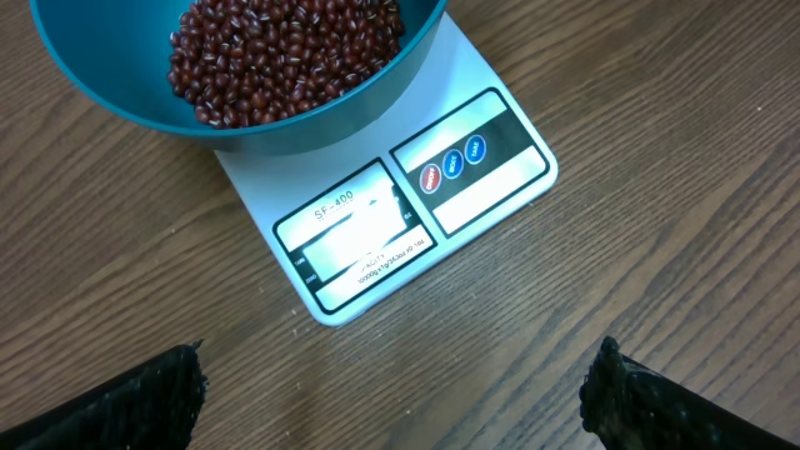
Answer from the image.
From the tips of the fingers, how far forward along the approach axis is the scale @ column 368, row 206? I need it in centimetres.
12.4 centimetres
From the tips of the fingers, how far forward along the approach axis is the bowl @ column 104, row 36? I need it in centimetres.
12.2 centimetres
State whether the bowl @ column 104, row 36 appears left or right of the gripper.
left
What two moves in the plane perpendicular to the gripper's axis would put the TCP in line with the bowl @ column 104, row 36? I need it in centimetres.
12.9 centimetres left / 6.9 centimetres up
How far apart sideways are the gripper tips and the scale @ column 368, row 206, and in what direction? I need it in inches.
0.7 inches left
